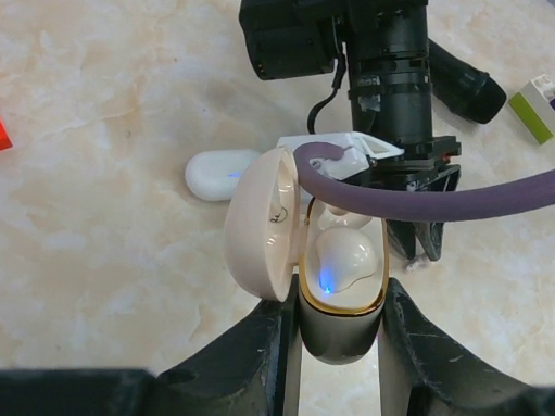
The extra depth of pixel (154, 198) over pixel (114, 410) is 0.33 m.
The 3D distance between pixel (176, 293) and pixel (338, 1) comes to 0.22 m.
Compared with pixel (338, 1), pixel (176, 293) is farther from the lens by 0.06 m.
Taking depth into account, pixel (416, 103) and pixel (114, 410) are 0.30 m apart.
The distance from the camera to pixel (416, 103) comes out to 0.31 m.
The Euclidean distance from pixel (399, 255) to pixel (200, 300) measures 0.17 m.
